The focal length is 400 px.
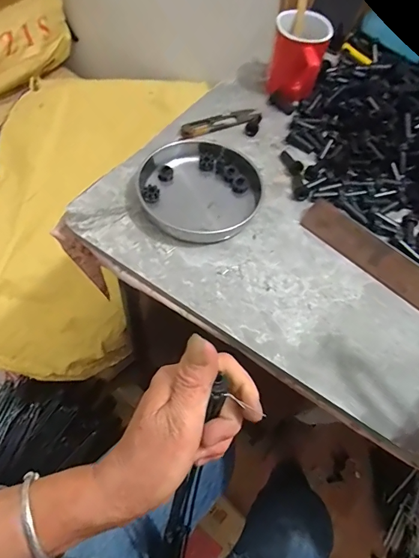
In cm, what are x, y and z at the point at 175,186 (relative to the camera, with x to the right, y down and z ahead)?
(-4.2, -11.4, 48.9)

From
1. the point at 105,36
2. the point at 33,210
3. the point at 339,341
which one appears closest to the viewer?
the point at 339,341

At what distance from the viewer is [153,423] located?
244 millimetres

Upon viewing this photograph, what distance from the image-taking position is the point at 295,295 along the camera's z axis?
0.415m

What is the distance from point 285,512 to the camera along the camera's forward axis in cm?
59.5

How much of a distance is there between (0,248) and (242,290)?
706 millimetres

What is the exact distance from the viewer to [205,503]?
0.529m

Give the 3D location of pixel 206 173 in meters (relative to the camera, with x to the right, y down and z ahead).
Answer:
(-0.003, -0.135, 0.511)

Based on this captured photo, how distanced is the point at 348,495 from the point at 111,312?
0.782 meters

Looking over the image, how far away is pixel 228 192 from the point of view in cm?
49.6

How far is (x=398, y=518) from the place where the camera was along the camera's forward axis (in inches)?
39.71

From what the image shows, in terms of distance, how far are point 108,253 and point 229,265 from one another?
12.9 cm

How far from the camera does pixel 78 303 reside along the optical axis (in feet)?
2.865

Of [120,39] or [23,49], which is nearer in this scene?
[23,49]

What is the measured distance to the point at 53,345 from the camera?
86.4 cm

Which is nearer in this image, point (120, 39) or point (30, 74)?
point (30, 74)

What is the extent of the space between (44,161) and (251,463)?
35.70 inches

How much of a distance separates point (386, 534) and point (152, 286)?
3.292 feet

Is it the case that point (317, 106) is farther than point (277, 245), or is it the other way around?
point (317, 106)

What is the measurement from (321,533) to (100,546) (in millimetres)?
318

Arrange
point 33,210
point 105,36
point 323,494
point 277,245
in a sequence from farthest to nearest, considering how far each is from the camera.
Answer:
1. point 105,36
2. point 323,494
3. point 33,210
4. point 277,245

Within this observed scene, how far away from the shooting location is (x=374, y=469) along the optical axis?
1061 millimetres

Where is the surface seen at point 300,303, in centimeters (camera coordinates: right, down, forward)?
(9.4, 2.5, 41.1)
